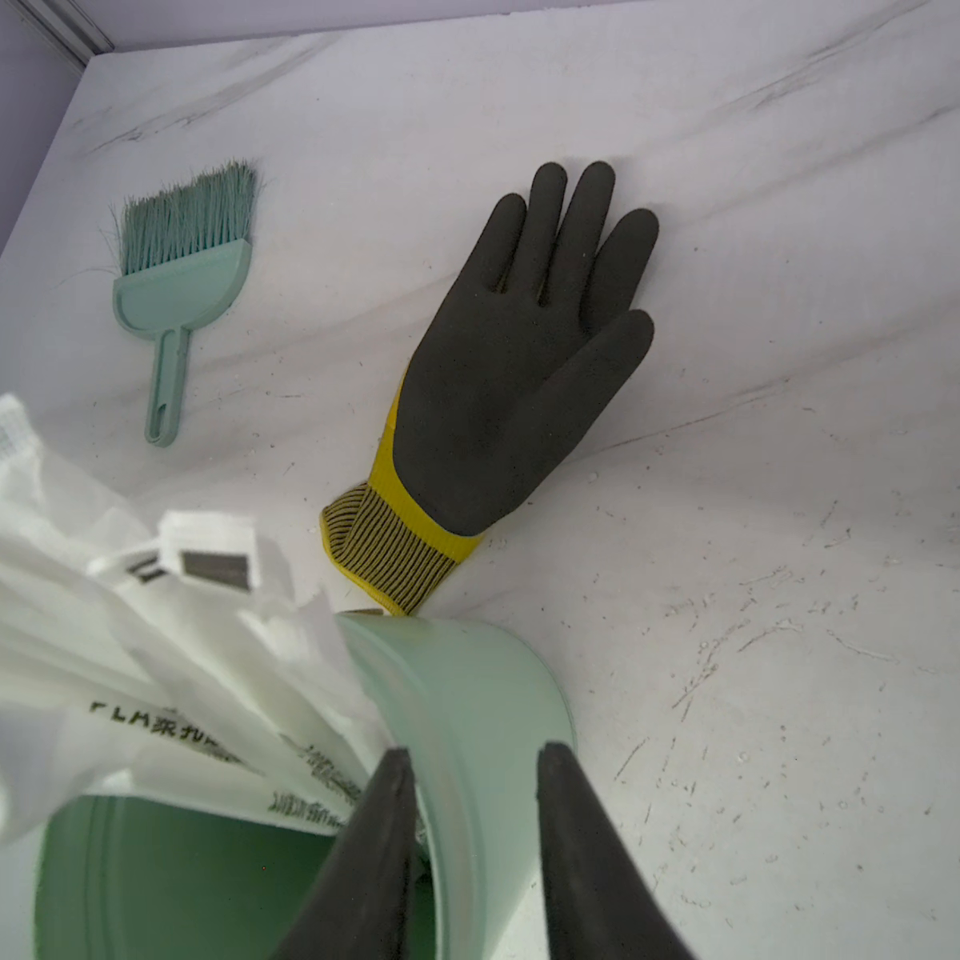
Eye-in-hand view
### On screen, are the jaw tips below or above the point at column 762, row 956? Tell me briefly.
The jaw tips appear above the point at column 762, row 956 in the image.

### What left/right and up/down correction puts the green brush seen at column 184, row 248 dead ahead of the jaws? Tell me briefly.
You'd go 0.213 metres left and 0.047 metres up.

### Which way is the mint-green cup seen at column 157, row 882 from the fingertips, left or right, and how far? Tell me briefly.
Best guess: 0.085 metres left.

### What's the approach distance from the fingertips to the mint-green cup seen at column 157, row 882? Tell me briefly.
0.020 metres from the fingertips.

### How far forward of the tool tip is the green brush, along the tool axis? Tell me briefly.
0.354 metres from the fingertips.

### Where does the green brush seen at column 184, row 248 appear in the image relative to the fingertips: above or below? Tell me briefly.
In the image, the green brush seen at column 184, row 248 is above the fingertips.

